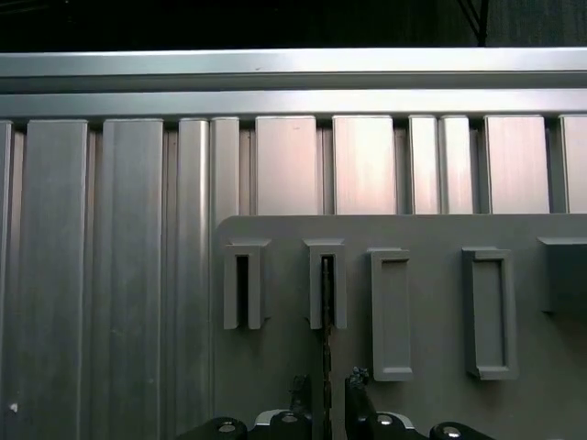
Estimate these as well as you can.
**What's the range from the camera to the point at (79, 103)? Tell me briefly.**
Depth: 18.2 centimeters.

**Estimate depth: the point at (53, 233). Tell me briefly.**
Depth: 17.9 centimeters.

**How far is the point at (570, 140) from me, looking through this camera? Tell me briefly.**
The point at (570, 140) sits about 18.6 centimeters away.

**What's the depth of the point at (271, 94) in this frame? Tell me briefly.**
18.4 centimeters.

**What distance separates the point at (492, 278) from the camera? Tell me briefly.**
Maybe 16.7 centimeters.

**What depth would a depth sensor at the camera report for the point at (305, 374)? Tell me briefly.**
17.3 centimeters or so.

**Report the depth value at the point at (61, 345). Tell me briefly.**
Its depth is about 17.7 centimeters.

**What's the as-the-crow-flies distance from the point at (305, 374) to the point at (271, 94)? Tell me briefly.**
I'd say 13.9 centimeters.

